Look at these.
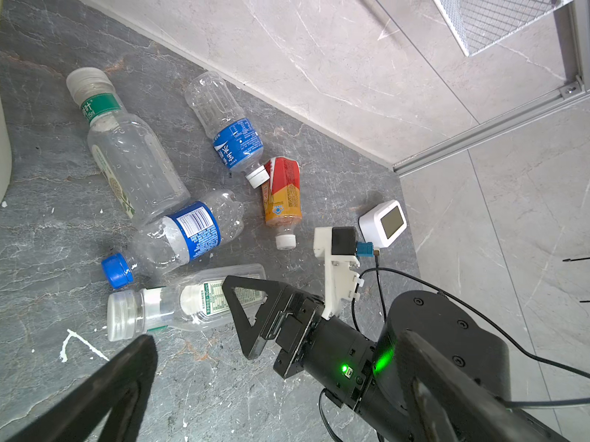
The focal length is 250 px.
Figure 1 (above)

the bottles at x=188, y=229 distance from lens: 10.2 in
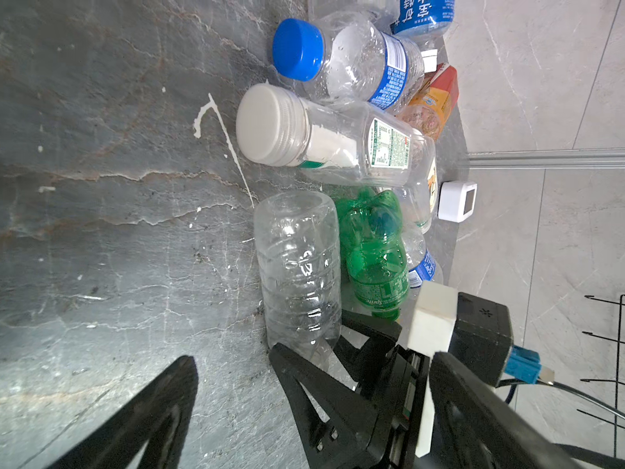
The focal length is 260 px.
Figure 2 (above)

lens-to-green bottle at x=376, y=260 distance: 9.3 in
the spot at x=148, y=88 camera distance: 4.9 in
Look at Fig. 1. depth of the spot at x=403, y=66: 19.0 in
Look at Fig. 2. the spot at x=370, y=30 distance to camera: 6.8 in
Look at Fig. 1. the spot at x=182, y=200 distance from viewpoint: 10.5 in
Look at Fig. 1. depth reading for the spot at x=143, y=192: 9.5 in
